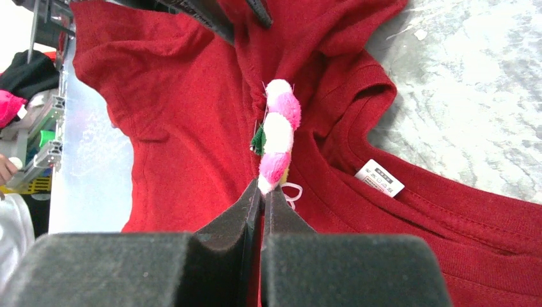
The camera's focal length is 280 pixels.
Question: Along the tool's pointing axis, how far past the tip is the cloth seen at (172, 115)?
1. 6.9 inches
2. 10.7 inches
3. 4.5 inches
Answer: 1

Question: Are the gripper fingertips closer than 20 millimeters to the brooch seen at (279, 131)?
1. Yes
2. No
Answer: 2

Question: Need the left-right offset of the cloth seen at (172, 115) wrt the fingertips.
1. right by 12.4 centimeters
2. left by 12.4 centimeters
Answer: 2

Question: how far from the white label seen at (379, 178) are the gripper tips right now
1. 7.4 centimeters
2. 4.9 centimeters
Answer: 1

